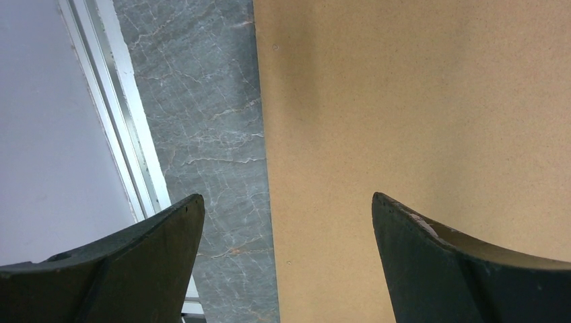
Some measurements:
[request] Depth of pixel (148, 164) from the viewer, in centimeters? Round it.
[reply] Roughly 27cm.
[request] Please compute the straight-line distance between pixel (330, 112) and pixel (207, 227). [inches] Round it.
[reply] Estimated: 6in.
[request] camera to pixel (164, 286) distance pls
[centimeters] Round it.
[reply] Around 10cm.
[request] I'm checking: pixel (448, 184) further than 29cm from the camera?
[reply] no
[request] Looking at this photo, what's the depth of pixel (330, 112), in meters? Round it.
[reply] It's 0.21m away.
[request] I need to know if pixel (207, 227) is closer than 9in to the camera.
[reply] no
